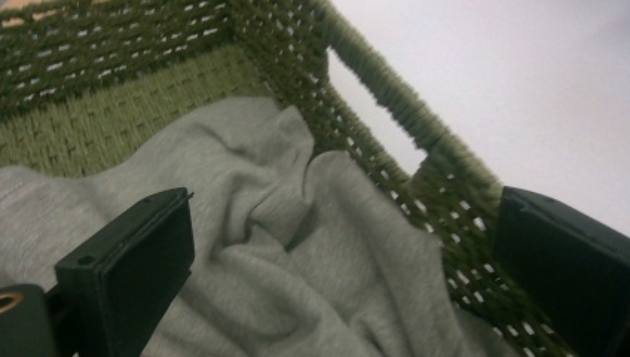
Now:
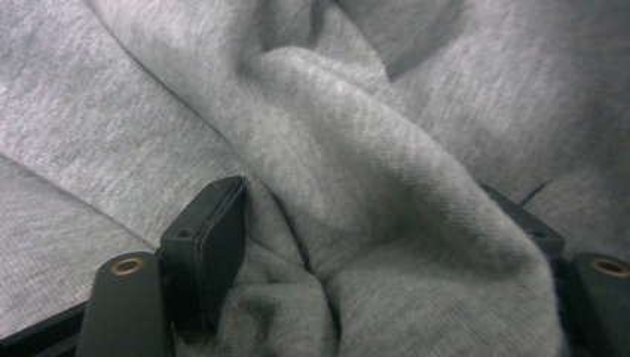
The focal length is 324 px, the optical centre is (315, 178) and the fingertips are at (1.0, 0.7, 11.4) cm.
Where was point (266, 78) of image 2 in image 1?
[223, 261]
